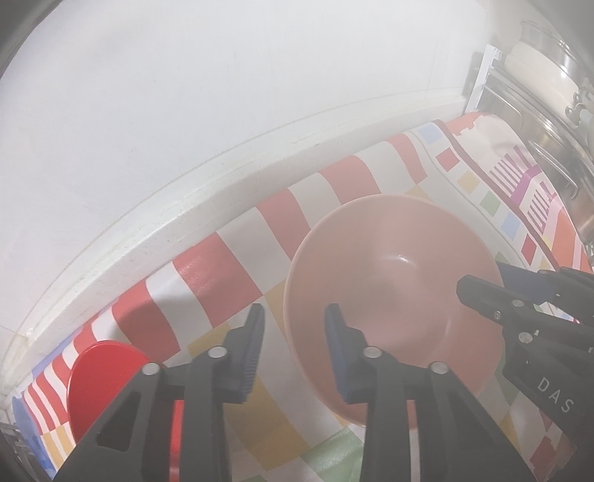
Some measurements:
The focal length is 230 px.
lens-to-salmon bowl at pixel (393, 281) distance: 14.4 centimetres.
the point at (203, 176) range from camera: 15.1 centimetres.
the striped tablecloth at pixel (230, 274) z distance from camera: 15.9 centimetres.
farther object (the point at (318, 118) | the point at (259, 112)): The point at (318, 118).
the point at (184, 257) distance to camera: 15.4 centimetres.
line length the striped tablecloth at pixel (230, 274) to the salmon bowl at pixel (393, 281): 11.4 centimetres.
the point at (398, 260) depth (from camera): 14.5 centimetres.
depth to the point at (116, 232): 13.4 centimetres.
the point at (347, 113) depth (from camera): 17.8 centimetres.
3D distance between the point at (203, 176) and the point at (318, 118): 10.5 centimetres.
